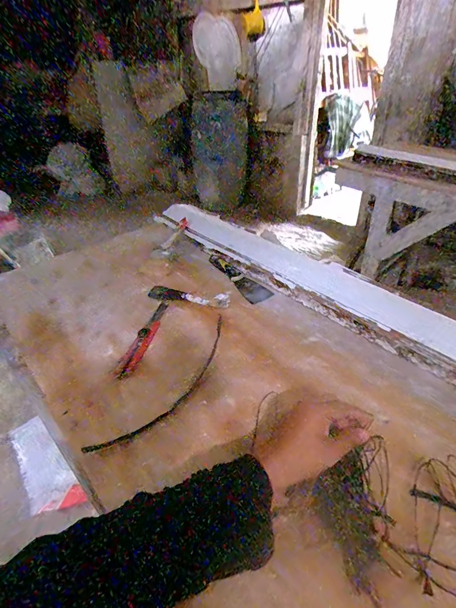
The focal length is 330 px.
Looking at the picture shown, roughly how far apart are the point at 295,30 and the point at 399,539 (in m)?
2.753

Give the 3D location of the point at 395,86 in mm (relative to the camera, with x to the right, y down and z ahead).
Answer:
(926, -1207, 1851)

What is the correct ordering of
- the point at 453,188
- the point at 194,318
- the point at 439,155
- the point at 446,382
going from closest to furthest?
the point at 446,382 → the point at 194,318 → the point at 453,188 → the point at 439,155

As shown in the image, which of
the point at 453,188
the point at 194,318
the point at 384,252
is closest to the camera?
the point at 194,318

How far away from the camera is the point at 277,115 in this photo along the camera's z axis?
249.3 cm

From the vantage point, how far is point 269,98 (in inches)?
97.86

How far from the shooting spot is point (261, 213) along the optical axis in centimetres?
268.2

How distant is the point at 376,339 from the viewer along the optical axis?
0.560m

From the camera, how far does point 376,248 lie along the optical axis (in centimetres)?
142.2

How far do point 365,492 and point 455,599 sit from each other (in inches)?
4.11

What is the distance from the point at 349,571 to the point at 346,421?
5.46 inches

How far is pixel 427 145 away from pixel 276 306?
5.658ft

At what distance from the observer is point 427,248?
131.1 cm

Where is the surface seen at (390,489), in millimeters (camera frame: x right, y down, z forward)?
(184, 209, 377)

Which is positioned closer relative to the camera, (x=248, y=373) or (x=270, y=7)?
(x=248, y=373)

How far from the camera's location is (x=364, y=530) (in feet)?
1.136

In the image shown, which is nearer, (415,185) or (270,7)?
(415,185)

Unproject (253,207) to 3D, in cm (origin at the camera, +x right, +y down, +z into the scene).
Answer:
(20.9, -79.0, 272.5)

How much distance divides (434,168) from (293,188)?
148.0 centimetres

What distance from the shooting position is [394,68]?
182.7 centimetres

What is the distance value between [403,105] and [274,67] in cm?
100.3

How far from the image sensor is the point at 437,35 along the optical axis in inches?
61.85

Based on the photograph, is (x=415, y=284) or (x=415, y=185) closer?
(x=415, y=185)
